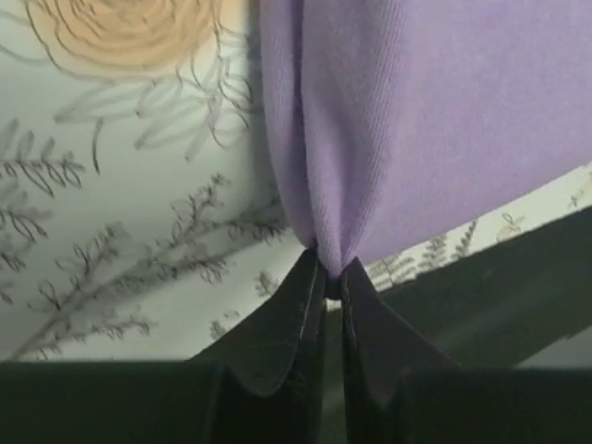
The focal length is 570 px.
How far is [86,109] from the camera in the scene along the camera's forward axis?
11.1 cm

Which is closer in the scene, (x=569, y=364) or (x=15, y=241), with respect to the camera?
(x=15, y=241)

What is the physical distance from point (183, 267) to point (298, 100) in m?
0.055

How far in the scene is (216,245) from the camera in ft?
0.497

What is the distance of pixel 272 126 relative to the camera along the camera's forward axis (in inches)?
4.91

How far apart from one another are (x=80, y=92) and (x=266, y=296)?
87 mm

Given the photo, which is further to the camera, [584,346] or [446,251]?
[584,346]

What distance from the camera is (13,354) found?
0.136m

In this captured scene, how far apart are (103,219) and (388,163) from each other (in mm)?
66

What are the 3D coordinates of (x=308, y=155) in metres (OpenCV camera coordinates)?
(0.003, -0.015, 0.128)

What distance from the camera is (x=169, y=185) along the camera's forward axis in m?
0.132

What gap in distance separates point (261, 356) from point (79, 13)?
67 mm

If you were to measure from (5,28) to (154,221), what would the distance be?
5.4 cm

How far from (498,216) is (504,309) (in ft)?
0.264

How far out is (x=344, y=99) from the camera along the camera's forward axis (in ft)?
0.404

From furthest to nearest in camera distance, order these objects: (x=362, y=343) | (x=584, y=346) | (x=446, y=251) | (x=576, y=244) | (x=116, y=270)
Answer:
1. (x=584, y=346)
2. (x=576, y=244)
3. (x=446, y=251)
4. (x=116, y=270)
5. (x=362, y=343)

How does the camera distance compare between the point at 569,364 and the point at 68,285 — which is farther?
the point at 569,364

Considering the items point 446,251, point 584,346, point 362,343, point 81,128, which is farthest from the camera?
point 584,346

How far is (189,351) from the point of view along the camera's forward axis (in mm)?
170

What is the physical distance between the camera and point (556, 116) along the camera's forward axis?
17.1 centimetres

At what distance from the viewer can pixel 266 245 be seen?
0.162m

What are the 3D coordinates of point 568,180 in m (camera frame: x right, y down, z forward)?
(0.121, -0.018, 0.243)

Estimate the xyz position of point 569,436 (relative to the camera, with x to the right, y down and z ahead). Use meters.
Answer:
(0.015, 0.012, 0.030)
